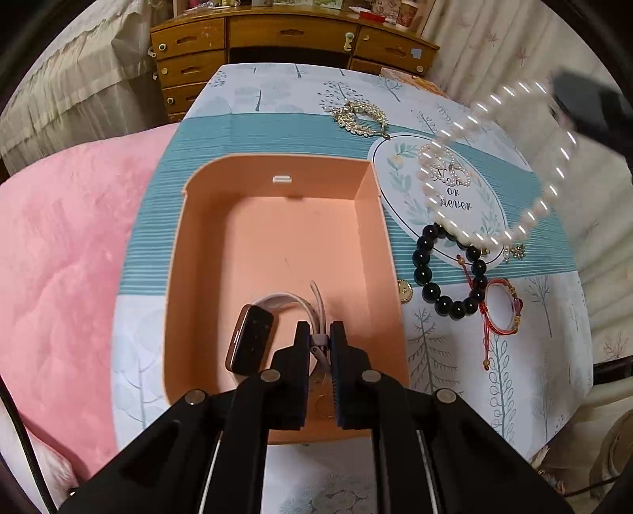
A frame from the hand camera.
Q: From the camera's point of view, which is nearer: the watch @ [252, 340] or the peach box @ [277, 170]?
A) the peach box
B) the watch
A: B)
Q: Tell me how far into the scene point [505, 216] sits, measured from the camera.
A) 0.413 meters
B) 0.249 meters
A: B)
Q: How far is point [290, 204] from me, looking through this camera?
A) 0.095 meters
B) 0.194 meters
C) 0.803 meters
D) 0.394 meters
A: B)
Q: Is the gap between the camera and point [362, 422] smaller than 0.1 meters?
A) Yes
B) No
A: A)
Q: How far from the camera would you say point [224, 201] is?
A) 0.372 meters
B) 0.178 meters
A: B)
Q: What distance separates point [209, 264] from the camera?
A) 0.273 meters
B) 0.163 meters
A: B)
